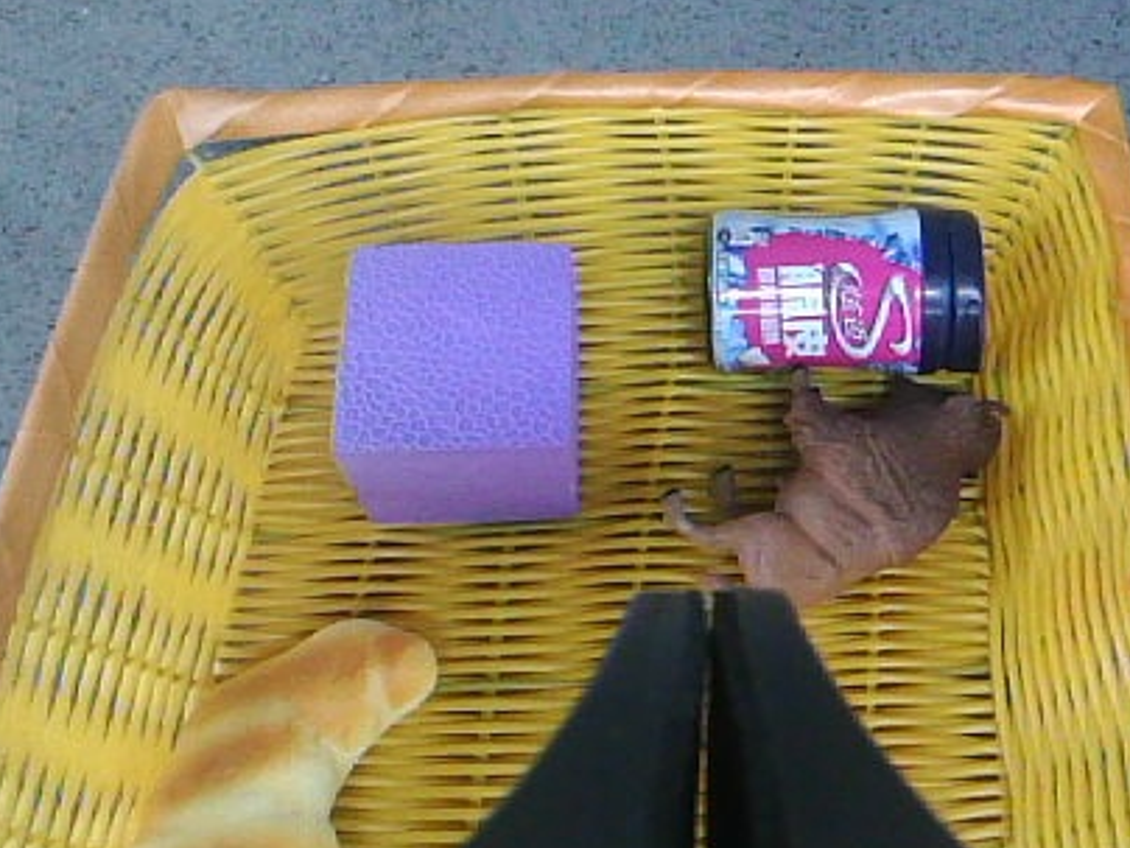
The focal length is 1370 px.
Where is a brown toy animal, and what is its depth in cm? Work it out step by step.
Pixel: (868, 499)
Edges: (744, 571), (934, 390)
Span in pixels = sqrt((934 - 744)^2 + (571 - 390)^2) = 262 px
Physical span: about 7.5 cm
Distance = focal length * physical span / span in pixels = 1370 * 7.5 / 262 = 39.2 cm
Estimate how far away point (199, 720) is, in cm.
34.4
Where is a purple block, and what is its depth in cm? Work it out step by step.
Pixel: (457, 368)
Edges: (455, 244), (455, 521)
Span in pixels = 521 - 244 = 277 px
Physical span: about 7.8 cm
Distance = focal length * physical span / span in pixels = 1370 * 7.8 / 277 = 38.6 cm
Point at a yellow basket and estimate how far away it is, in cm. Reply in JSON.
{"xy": [1041, 667], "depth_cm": 35.7}
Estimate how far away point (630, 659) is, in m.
0.098
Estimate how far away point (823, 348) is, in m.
0.393
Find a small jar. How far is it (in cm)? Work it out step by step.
Pixel: (879, 289)
Edges: (711, 289), (983, 289)
Span in pixels = 983 - 711 = 272 px
Physical span: about 7.6 cm
Distance = focal length * physical span / span in pixels = 1370 * 7.6 / 272 = 38.3 cm
